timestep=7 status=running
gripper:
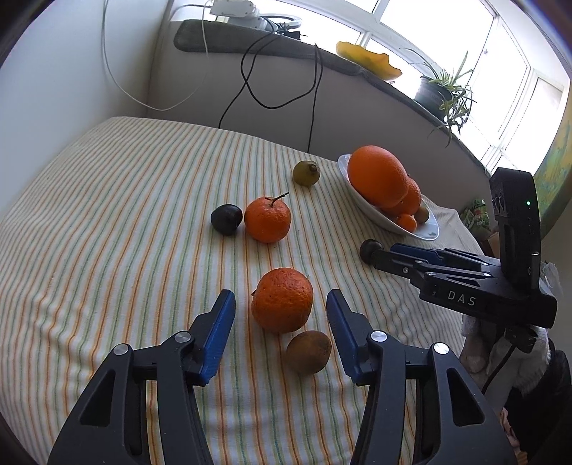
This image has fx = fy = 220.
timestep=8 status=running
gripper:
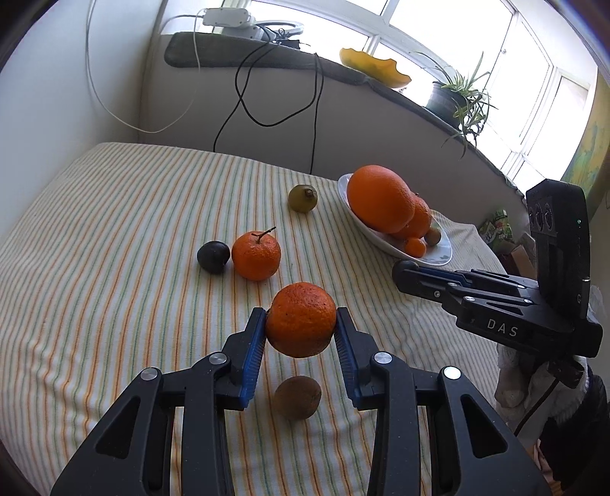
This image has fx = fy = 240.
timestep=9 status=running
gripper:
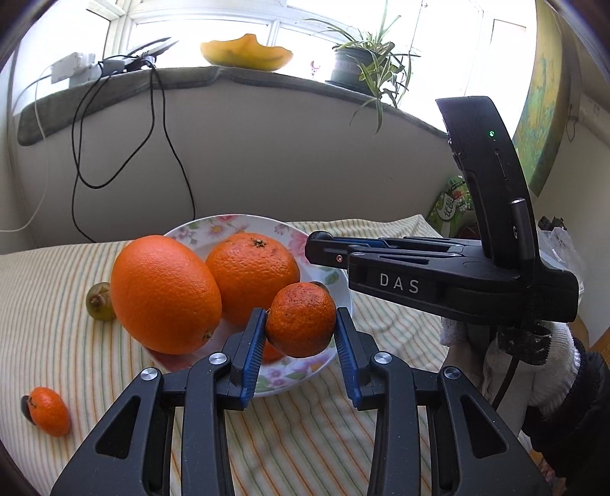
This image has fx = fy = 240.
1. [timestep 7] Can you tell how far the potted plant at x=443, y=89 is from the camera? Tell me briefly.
37.3 cm or so.
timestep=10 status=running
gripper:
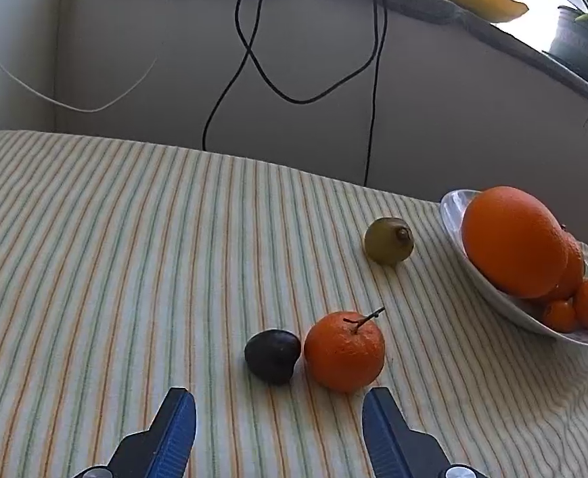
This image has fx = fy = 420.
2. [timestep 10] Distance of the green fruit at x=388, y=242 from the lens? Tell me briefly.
26.3 cm.
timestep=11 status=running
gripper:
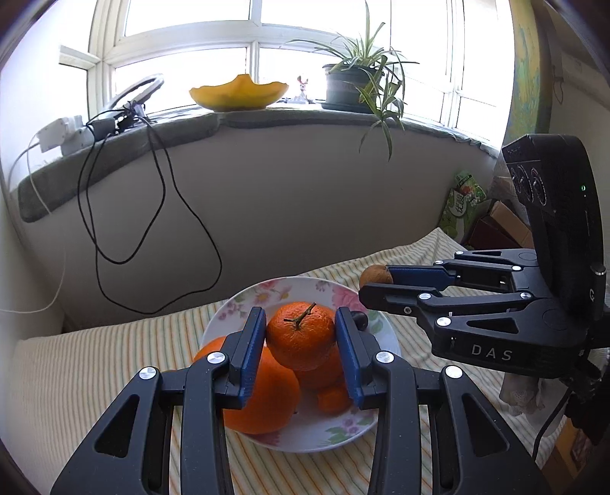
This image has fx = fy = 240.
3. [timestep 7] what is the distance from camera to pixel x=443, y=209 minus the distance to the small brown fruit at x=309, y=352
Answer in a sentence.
Pixel x=443, y=209 sits 30.9 cm further back.
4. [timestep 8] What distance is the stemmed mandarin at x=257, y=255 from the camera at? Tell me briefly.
Maybe 16.1 cm.
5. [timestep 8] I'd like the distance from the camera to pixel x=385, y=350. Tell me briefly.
About 16.5 cm.
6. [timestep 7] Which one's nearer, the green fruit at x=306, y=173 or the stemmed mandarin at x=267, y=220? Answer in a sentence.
The stemmed mandarin is nearer the lens.
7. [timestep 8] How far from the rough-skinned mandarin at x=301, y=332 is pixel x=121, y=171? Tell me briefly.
Estimated: 27.8 cm.
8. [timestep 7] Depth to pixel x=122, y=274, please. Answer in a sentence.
The camera is 11.5 cm from pixel x=122, y=274.
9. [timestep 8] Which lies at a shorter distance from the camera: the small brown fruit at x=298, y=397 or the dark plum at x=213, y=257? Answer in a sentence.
The small brown fruit is the nearer one.
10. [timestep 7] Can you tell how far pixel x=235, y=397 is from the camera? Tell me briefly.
About 9.2 cm from the camera.
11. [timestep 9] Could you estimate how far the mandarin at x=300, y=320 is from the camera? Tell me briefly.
Looks like 10.0 cm.
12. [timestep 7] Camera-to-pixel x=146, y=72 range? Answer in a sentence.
It's about 30.7 cm away.
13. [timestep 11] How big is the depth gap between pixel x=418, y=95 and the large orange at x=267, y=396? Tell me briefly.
About 113.1 cm further away.
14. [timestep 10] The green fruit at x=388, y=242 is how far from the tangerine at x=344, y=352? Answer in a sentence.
The distance is about 10.9 cm.
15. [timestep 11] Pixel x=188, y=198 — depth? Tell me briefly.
35.2 cm, roughly.
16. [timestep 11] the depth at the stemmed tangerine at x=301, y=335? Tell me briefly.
10.6 cm.
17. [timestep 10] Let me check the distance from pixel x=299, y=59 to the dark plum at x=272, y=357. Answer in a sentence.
They're about 39.1 cm apart.
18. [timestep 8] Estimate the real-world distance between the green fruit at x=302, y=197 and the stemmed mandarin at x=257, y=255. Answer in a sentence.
They're about 10.8 cm apart.
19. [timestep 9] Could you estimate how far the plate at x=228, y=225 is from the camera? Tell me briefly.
About 22.8 cm from the camera.
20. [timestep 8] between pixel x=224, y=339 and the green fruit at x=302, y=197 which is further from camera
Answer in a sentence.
The green fruit at x=302, y=197 is farther.
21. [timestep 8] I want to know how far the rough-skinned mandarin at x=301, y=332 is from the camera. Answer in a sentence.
Its depth is about 9.8 cm.
